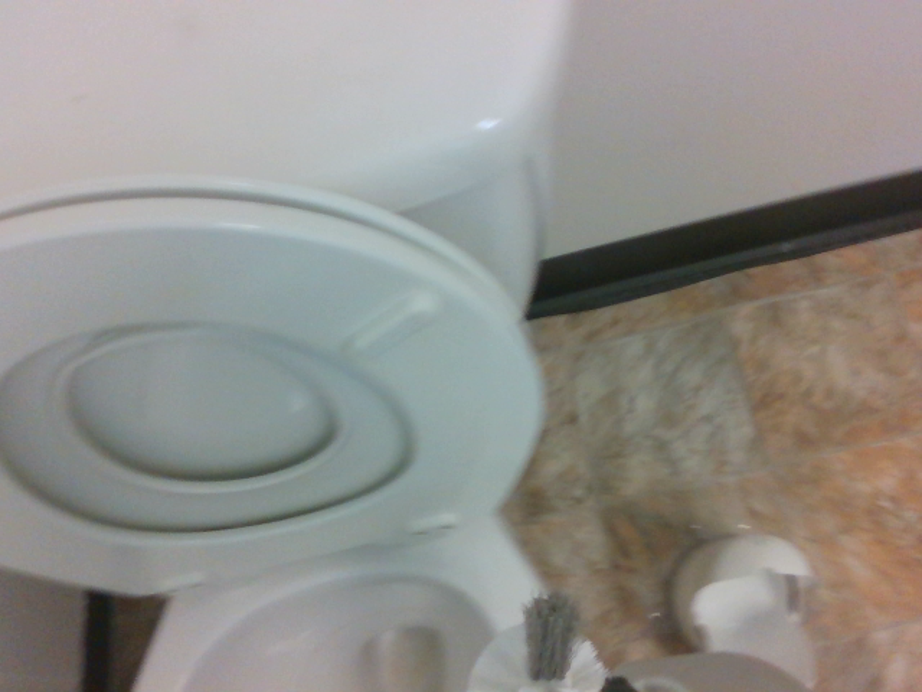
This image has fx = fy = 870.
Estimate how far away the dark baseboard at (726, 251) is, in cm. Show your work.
Actual size ≈ 6.7 cm
Opposite edges: (718, 217), (731, 271)
Size in the image = sqrt((731 - 718)^2 + (271 - 217)^2) = 56 px
Depth = focal length * actual size / size in the image = 870 * 6.7 / 56 = 104.1 cm
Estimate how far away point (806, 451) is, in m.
0.989
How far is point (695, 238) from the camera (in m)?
1.077
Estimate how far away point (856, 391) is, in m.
1.002
